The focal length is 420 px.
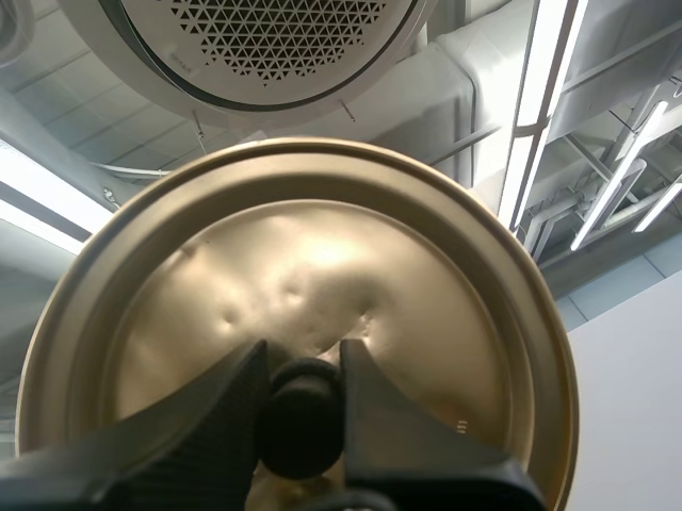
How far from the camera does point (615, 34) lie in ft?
5.884

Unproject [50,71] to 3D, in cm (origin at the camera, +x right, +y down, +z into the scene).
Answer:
(-113.6, -69.7, 156.3)

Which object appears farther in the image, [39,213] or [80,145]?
[80,145]

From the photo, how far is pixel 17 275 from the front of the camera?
1.882 meters

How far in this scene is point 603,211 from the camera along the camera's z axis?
3.458 meters

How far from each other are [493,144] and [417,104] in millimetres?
524

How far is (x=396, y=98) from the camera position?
68.27 inches

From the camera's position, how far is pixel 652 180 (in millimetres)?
3779

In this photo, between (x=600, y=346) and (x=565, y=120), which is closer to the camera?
(x=600, y=346)

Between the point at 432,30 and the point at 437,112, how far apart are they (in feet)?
1.327

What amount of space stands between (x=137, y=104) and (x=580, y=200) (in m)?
3.387

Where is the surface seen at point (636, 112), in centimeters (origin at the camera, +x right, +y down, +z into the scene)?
(178.5, -88.3, 254.1)

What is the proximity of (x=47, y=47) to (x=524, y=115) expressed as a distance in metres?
1.819

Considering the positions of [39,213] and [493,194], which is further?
[493,194]

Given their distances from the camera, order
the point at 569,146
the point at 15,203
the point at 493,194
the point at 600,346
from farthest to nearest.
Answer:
the point at 569,146, the point at 493,194, the point at 15,203, the point at 600,346

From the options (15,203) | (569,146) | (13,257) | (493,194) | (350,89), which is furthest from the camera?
(569,146)

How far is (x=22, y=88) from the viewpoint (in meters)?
1.574

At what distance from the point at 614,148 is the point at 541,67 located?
222.2 centimetres

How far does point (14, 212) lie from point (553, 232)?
424.6 centimetres

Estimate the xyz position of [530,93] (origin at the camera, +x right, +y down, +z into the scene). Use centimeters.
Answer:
(67.0, -59.7, 151.9)

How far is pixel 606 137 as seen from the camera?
318.2 centimetres

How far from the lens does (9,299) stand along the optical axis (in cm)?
196.5

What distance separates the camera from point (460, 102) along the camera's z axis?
1.759 m
